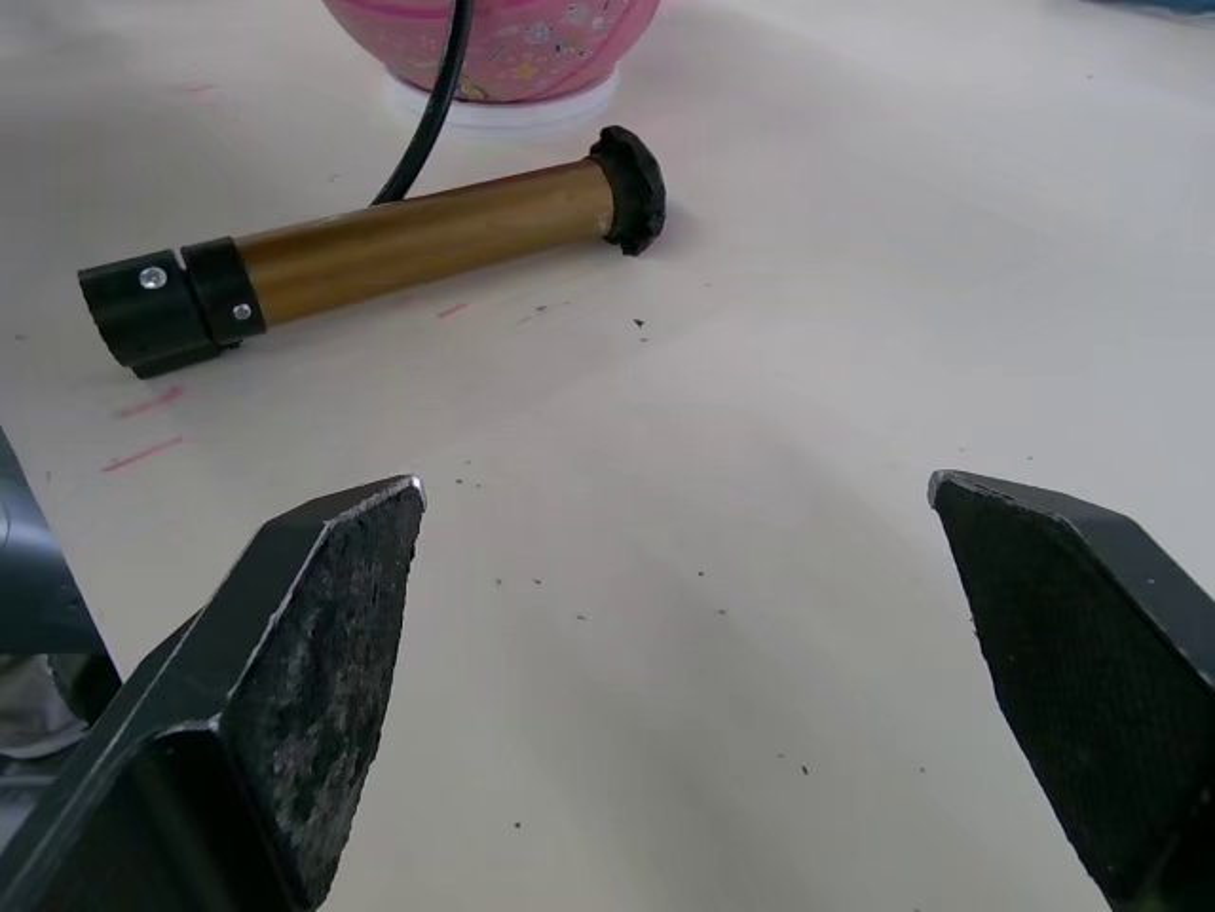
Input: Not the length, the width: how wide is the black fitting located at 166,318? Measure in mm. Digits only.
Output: 40
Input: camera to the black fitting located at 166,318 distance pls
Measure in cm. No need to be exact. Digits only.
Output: 21
